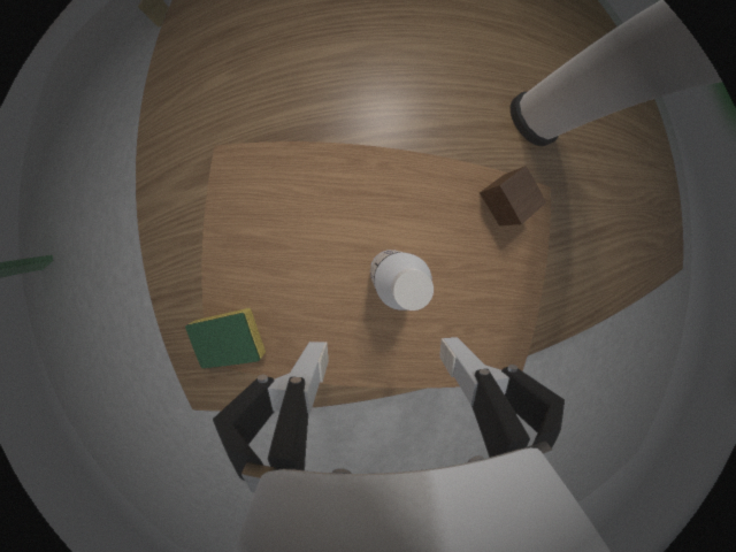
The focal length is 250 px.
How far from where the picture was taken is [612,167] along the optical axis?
29.5 cm

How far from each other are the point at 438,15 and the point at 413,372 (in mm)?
574

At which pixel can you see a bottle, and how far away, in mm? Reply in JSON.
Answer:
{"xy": [406, 284], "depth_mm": 180}

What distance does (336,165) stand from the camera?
0.917 ft

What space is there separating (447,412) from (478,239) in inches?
51.63

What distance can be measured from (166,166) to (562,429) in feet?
8.816

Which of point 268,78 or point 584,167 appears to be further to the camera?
point 584,167

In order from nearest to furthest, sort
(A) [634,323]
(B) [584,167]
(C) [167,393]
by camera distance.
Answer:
(B) [584,167]
(C) [167,393]
(A) [634,323]

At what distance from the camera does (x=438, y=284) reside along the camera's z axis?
30.6 centimetres

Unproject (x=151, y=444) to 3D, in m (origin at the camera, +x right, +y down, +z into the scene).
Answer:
(-1.877, 1.459, 1.236)

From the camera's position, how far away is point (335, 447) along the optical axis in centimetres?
126.1

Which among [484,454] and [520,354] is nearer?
[520,354]

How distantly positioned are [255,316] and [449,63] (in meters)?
0.451

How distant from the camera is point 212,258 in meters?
0.286

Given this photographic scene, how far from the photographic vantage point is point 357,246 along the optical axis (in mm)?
294

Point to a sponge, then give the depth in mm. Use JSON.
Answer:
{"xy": [225, 339], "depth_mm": 274}

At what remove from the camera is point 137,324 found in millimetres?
1096

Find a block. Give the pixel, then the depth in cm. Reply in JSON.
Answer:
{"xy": [513, 197], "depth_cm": 24.3}

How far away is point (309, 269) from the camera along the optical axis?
11.63 inches

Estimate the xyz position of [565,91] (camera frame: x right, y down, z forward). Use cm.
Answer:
(22.4, -20.9, 16.6)
